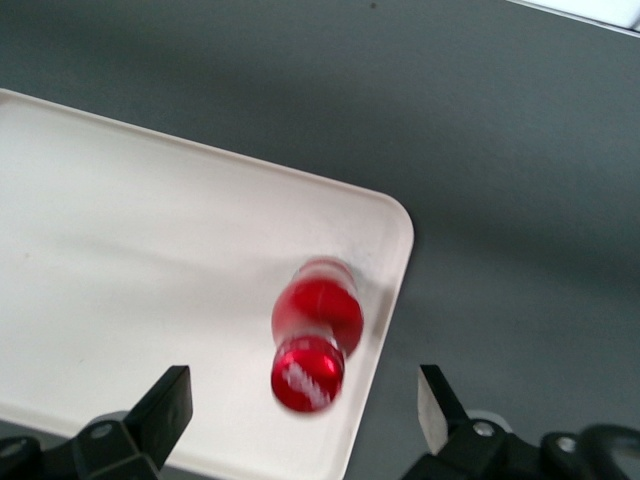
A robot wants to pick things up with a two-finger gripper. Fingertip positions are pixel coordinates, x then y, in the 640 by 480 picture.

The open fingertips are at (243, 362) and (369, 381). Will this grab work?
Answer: Yes

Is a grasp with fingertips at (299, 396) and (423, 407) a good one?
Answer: No

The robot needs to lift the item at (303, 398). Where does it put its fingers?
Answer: [[253, 343], [365, 358]]

